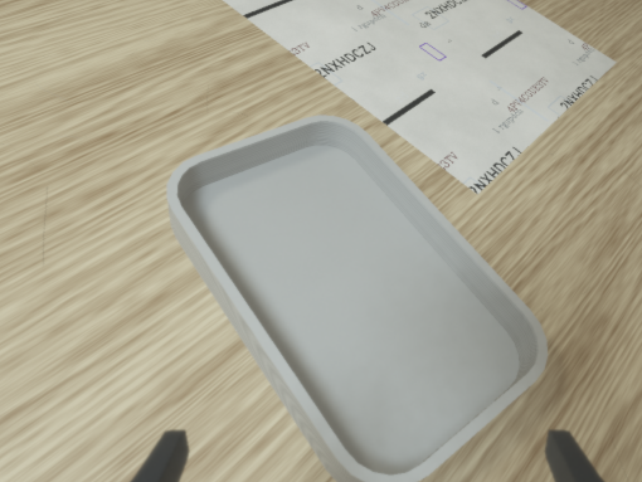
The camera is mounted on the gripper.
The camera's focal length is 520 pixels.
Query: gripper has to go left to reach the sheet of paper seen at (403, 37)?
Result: No.
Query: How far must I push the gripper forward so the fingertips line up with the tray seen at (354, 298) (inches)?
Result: The tray seen at (354, 298): 4.9 inches.
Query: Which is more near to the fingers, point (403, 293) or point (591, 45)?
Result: The answer is point (403, 293).
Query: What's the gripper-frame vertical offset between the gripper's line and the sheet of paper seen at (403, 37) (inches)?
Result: Looks like 2.2 inches up.
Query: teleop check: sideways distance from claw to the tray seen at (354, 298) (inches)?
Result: For the tray seen at (354, 298): 0.2 inches left.
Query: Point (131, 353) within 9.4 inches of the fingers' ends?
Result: Yes.
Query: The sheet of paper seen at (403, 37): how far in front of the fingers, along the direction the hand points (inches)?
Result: Looks like 12.3 inches.
